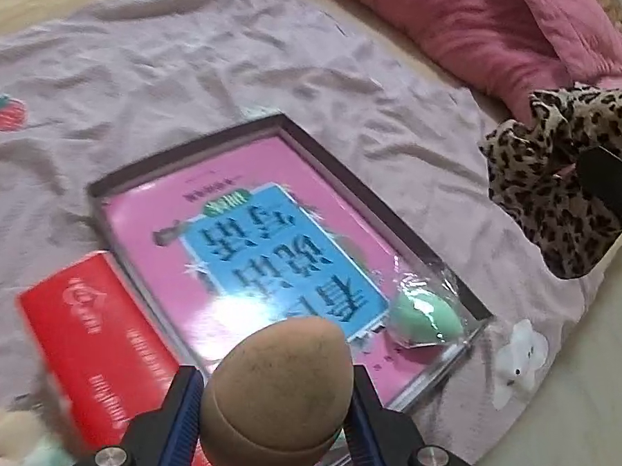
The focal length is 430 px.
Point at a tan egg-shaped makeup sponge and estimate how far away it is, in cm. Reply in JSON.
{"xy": [276, 397], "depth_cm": 9.6}
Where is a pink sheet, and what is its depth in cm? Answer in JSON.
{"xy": [141, 70], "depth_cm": 49.7}
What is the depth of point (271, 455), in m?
0.098
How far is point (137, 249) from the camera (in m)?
0.350
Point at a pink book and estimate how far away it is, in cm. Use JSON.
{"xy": [279, 250], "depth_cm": 37.1}
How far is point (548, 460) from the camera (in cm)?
75.3
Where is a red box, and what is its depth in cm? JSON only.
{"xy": [120, 368], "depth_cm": 21.3}
